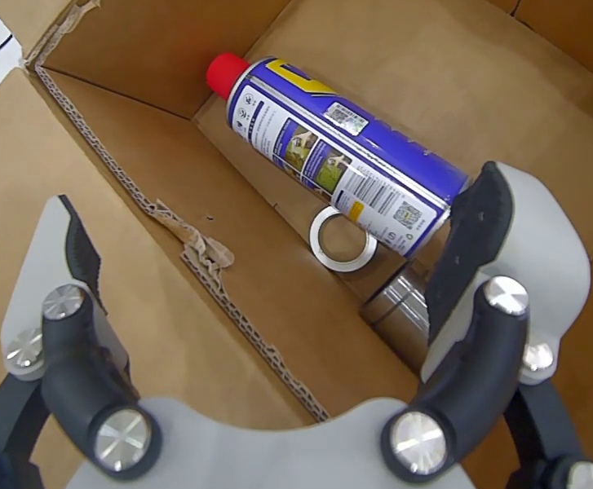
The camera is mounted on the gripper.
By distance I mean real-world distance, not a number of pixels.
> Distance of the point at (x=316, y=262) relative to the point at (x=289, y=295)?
3.0 inches
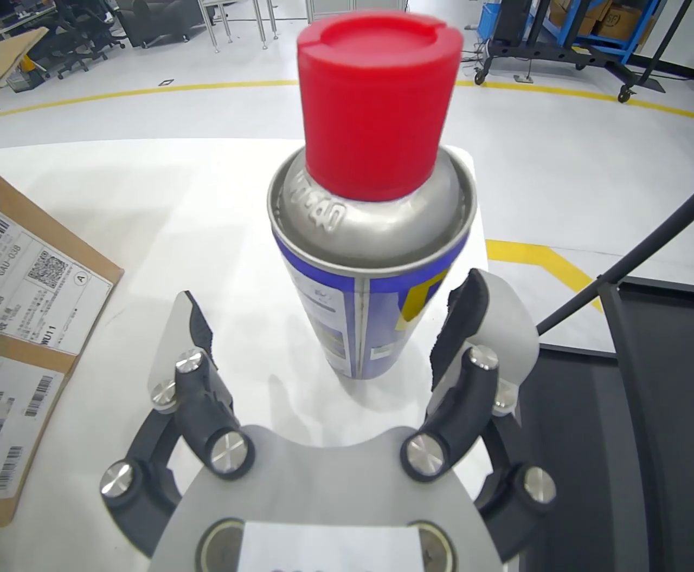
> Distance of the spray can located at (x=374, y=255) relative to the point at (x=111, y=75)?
159.2 inches
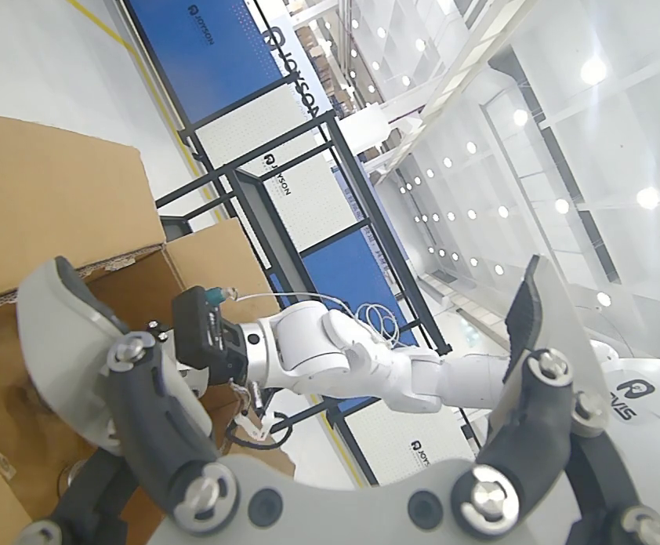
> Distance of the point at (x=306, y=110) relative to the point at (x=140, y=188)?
126.9 inches
